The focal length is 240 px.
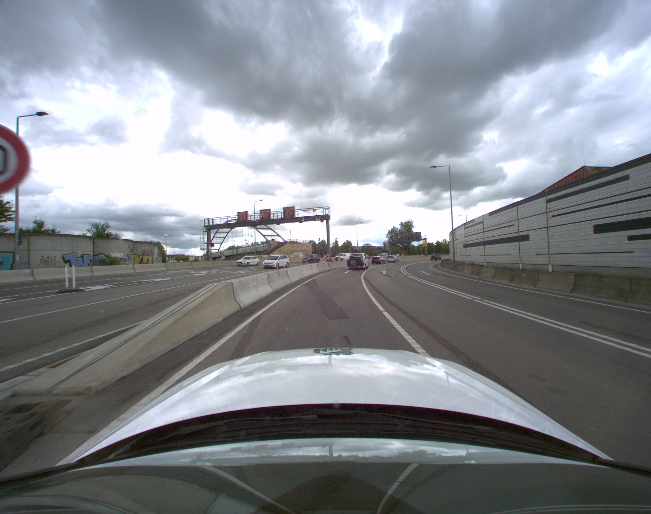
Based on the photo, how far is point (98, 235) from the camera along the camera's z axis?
86.9 feet

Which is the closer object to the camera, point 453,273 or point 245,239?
point 453,273

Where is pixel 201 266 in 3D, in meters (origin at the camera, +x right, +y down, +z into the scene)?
(-16.96, 1.49, 32.03)

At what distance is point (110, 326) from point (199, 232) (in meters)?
32.3

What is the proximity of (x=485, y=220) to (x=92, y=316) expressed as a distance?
24.4m

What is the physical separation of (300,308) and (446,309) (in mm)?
4244

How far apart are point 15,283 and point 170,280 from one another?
374 inches

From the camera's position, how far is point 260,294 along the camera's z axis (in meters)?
9.21

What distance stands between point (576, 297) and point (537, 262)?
6.18 meters

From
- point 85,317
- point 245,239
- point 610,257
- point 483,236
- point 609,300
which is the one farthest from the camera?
point 245,239

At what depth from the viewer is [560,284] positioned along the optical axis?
1084 cm

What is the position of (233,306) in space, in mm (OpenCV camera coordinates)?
(-2720, 1433, 6892)

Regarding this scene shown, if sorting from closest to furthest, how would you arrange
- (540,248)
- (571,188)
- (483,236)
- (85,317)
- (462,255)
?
(85,317), (571,188), (540,248), (483,236), (462,255)

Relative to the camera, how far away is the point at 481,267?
722 inches

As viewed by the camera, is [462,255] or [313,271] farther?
[462,255]

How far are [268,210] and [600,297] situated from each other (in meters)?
31.2

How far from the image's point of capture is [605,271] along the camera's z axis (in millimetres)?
10357

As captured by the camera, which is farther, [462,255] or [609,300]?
[462,255]

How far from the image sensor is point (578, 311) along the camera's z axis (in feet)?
22.4

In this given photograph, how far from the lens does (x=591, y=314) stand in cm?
637

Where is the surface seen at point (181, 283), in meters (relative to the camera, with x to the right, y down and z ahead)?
(-9.09, 1.67, 14.96)

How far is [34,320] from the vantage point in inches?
249

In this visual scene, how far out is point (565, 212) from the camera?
12.1 metres
